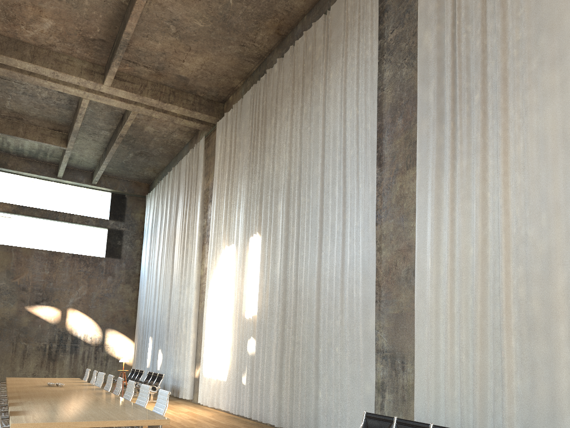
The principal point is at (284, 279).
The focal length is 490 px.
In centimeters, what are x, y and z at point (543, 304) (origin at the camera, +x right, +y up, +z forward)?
(283, -27, 536)

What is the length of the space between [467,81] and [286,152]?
16.5ft

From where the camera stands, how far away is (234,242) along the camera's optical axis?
1313cm

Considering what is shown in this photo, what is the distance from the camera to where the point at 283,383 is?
10.1m

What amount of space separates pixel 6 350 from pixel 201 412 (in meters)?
11.9

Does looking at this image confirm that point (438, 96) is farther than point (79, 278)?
No

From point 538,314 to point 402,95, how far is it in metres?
4.42

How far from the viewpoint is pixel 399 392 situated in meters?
7.36

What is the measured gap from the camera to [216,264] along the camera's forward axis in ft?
46.3

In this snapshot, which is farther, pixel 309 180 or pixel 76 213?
pixel 76 213

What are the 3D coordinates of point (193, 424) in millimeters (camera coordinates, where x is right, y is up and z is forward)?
(-1946, -3072, 10398)

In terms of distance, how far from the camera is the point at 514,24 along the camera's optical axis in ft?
20.0

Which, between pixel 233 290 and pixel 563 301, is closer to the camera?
pixel 563 301

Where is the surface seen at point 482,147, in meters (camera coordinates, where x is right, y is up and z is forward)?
(2.54, 1.71, 6.29)

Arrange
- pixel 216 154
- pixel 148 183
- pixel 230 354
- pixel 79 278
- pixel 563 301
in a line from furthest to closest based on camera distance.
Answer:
pixel 148 183 > pixel 79 278 > pixel 216 154 > pixel 230 354 > pixel 563 301

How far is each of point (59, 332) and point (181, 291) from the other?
7.78m

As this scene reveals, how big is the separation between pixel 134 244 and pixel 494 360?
65.4 feet

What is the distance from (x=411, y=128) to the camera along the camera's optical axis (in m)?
7.78

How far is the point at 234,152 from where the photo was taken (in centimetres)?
1384

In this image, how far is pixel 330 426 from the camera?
8515mm

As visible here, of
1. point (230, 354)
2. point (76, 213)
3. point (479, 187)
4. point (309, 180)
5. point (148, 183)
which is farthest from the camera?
point (76, 213)

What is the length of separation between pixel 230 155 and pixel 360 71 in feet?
19.7

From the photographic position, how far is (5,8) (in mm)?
11555
